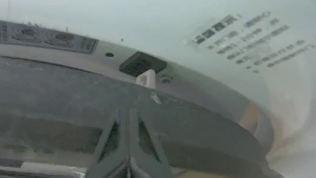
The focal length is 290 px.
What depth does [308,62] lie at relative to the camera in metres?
0.137

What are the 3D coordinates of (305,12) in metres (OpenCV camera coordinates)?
(0.051, -0.026, 0.107)

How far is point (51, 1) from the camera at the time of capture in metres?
0.101

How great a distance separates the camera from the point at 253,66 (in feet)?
0.460

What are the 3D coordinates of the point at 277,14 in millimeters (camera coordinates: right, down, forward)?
(42, -26, 109)

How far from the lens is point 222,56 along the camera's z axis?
0.133 metres

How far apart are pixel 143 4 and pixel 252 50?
0.053 meters

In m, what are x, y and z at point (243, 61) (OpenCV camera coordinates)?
(0.038, -0.012, 0.137)

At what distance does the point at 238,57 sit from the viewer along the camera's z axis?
134mm

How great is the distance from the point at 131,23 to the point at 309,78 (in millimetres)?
93

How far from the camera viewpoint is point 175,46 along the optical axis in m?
0.128

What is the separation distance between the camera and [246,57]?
0.134 m

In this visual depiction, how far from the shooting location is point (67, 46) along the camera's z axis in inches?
5.79

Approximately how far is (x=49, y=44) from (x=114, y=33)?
48mm

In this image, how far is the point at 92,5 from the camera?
103mm
